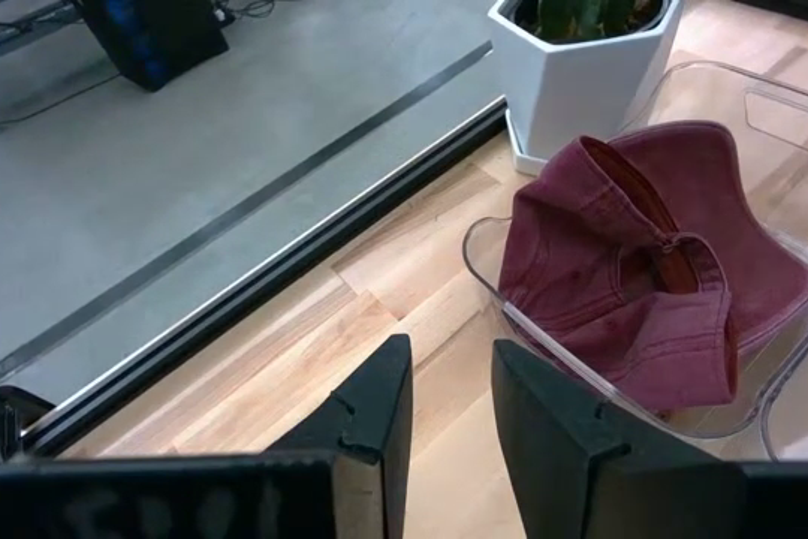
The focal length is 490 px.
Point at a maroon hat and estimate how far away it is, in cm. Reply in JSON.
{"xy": [650, 274], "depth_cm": 29.8}
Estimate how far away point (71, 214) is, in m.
2.072
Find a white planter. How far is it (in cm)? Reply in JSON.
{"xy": [579, 84], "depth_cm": 35.3}
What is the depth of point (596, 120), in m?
0.382
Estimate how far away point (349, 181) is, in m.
1.878
